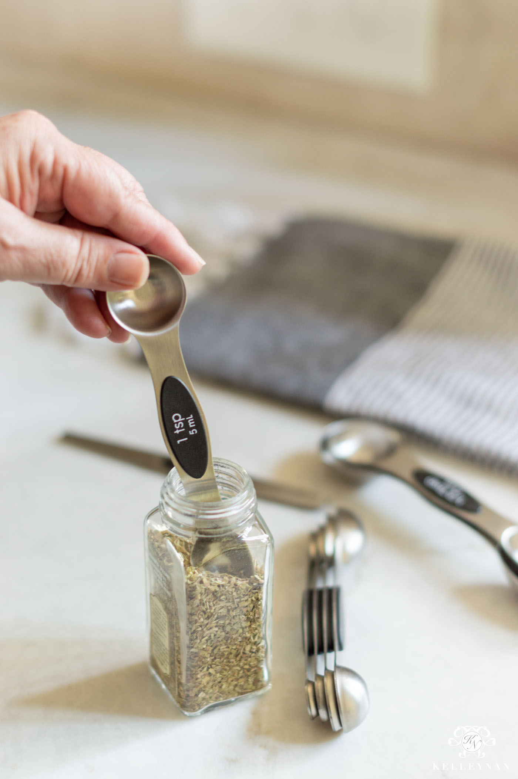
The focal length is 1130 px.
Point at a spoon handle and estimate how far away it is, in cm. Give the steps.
Location: (181, 416)
Opposite edges: (159, 338), (205, 500)
Apparent size = √((205 − 159)² + (500 − 338)²) = 168 px
Real size ≈ 6.7 cm
Depth = focal length × real size ÷ apparent size = 1130 × 6.7 ÷ 168 = 45.1 cm
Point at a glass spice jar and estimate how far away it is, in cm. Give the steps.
Location: (208, 596)
Opposite edges: (210, 708), (215, 460)
Apparent size = √((215 − 210)² + (708 − 460)²) = 248 px
Real size ≈ 9.9 cm
Depth = focal length × real size ÷ apparent size = 1130 × 9.9 ÷ 248 = 45.1 cm
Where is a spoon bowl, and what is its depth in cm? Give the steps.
Location: (357, 445)
Opposite edges: (320, 450), (402, 438)
Apparent size = √((402 − 320)² + (450 − 438)²) = 83 px
Real size ≈ 4.4 cm
Depth = focal length × real size ÷ apparent size = 1130 × 4.4 ÷ 83 = 59.9 cm
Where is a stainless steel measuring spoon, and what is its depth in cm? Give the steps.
Location: (176, 400)
Opposite edges: (148, 255), (225, 570)
Apparent size = √((225 − 148)² + (570 − 255)²) = 324 px
Real size ≈ 12.9 cm
Depth = focal length × real size ÷ apparent size = 1130 × 12.9 ÷ 324 = 45.0 cm
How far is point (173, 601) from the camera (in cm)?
44.7
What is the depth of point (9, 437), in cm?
63.0
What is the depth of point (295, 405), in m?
0.678
